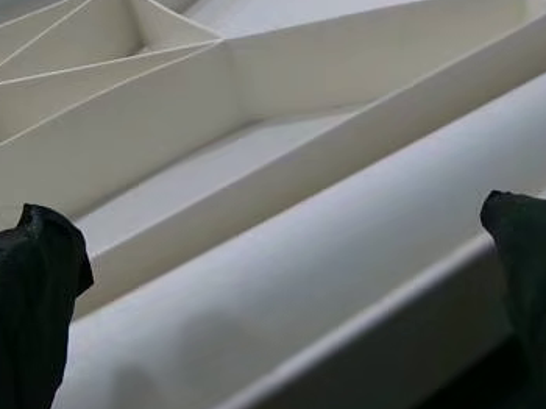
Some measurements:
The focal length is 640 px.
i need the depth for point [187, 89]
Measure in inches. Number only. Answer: 7.9
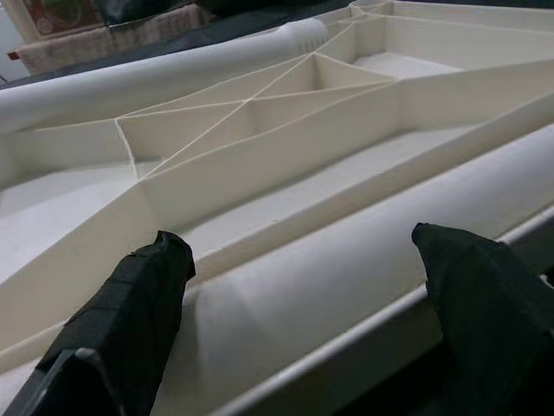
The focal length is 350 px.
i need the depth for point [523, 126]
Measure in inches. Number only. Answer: 5.7
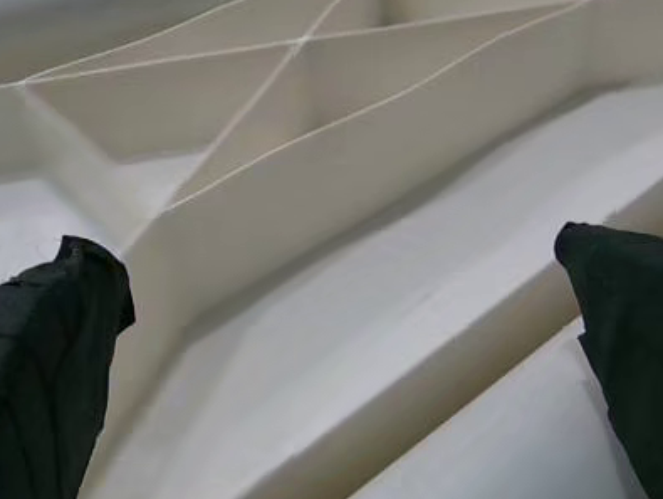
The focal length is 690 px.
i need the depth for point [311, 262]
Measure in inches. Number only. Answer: 6.8
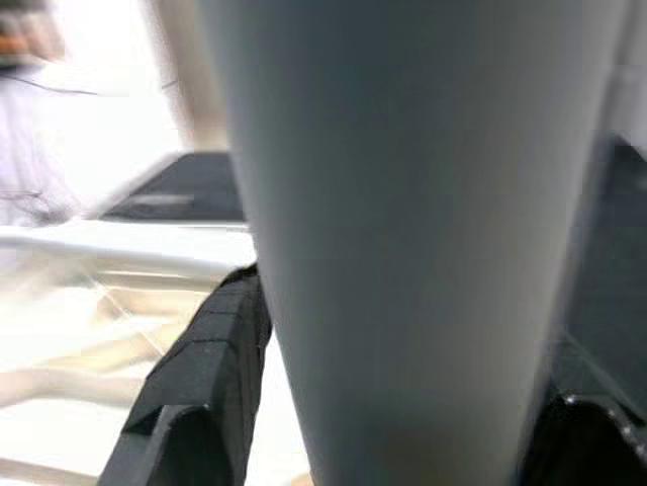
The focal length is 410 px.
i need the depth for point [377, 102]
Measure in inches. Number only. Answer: 1.7
